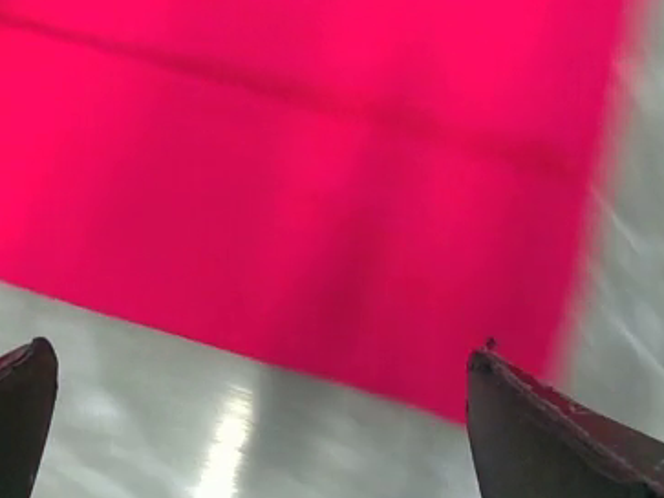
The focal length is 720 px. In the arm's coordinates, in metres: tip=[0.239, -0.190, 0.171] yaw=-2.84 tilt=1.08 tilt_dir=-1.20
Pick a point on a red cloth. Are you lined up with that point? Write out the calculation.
Red cloth: pixel (271, 110)
Where the gripper would land if it went straight down: (321, 394)
Offset right in the image ≈ -0.021 m
Offset up in the image ≈ 0.125 m
Image right, in the arm's axes = (cos(yaw), sin(yaw)) = (cos(-2.84), sin(-2.84)) = (-0.955, -0.297)
Image up, in the arm's axes = (-sin(yaw), cos(yaw)) = (0.297, -0.955)
Move = offset right * image right + offset up * image up = -0.021 * (-0.955, -0.297) + 0.125 * (0.297, -0.955) = (0.057, -0.113) m
Goal = tip + move = (0.239, -0.190) + (0.057, -0.113) = (0.296, -0.303) m
Distance to move = sqrt(0.057^2 + (-0.113)^2) = 0.127 m
Lined up (within 0.02 m)? 0.127 >= 0.02, so no
